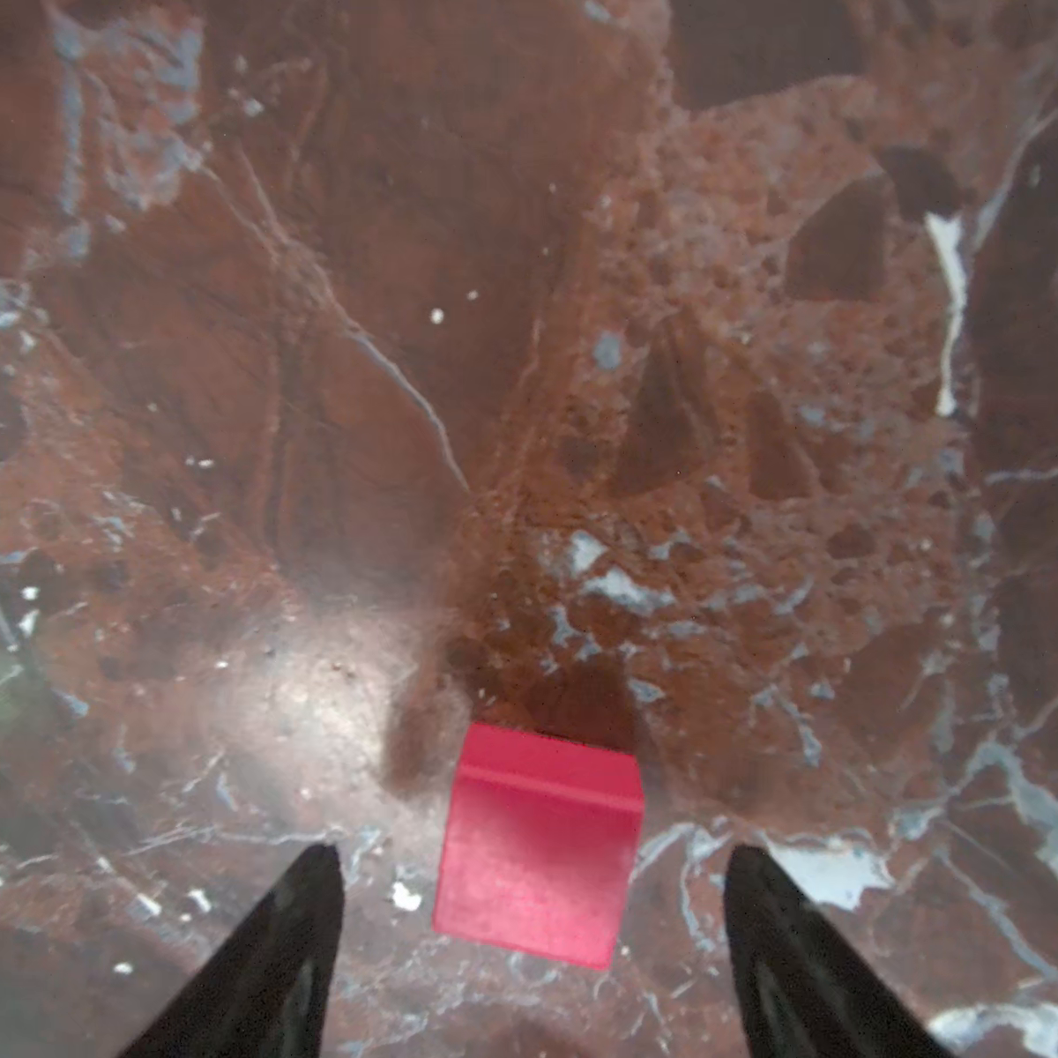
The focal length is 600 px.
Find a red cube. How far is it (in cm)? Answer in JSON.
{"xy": [544, 813], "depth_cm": 9.4}
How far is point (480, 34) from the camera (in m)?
0.086
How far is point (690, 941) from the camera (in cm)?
11.4
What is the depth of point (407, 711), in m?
0.108
